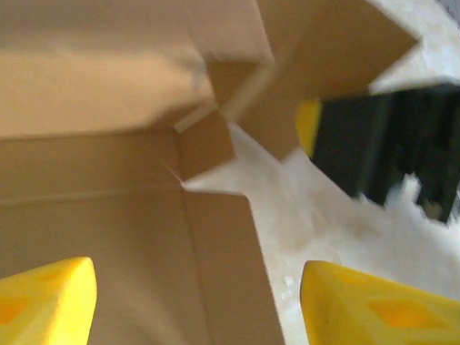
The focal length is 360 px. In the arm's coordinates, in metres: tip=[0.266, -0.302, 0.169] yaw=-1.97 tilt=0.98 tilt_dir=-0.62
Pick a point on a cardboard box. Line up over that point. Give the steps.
Cardboard box: at (65, 116)
Where the gripper would land: (119, 310)
Error right in the image ≈ -0.052 m
Error up in the image ≈ 0.115 m
Image right, in the arm's axes = (cos(yaw), sin(yaw)) = (cos(-1.97), sin(-1.97)) = (-0.389, -0.921)
Image up, in the arm's axes = (-sin(yaw), cos(yaw)) = (0.921, -0.389)
Move = error right × image right + error up × image up = -0.052 × (-0.389, -0.921) + 0.115 × (0.921, -0.389) = (0.126, 0.003) m
Target = tip + move = (0.266, -0.302) + (0.126, 0.003) = (0.392, -0.299) m
Length of the move = √(0.126² + 0.003²) = 0.126 m
Lined up before the move (within 0.02 m)? 0.126 ≥ 0.02, so no
